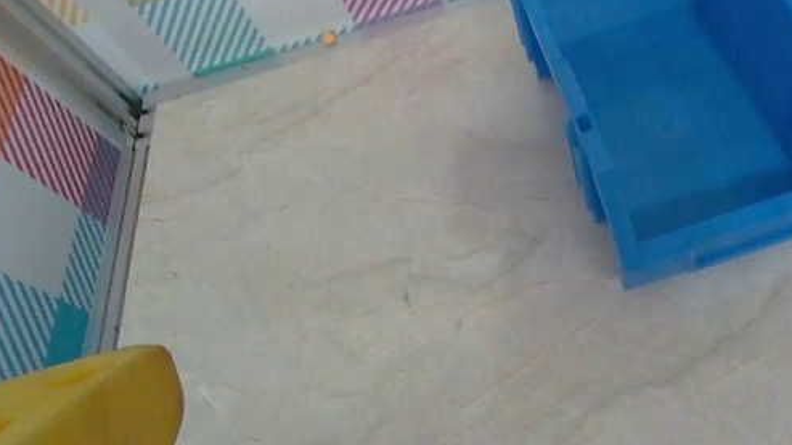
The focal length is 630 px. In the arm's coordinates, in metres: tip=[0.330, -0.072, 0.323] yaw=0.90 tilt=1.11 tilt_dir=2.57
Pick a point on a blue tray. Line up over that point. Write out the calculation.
Blue tray: pixel (771, 37)
Spot straight below the gripper: below the image
Offset right in the image ≈ 0.140 m
Offset up in the image ≈ 0.260 m
Image right, in the arm's axes = (cos(yaw), sin(yaw)) = (cos(0.90), sin(0.90)) = (0.622, 0.783)
Image up, in the arm's axes = (-sin(yaw), cos(yaw)) = (-0.783, 0.622)
Move = offset right * image right + offset up * image up = 0.140 * (0.622, 0.783) + 0.260 * (-0.783, 0.622) = (-0.117, 0.271) m
Target = tip + move = (0.330, -0.072) + (-0.117, 0.271) = (0.213, 0.199) m
Length of the move = sqrt((-0.117)^2 + 0.271^2) = 0.295 m
Lined up already (within 0.02 m)? 0.295 >= 0.02, so no
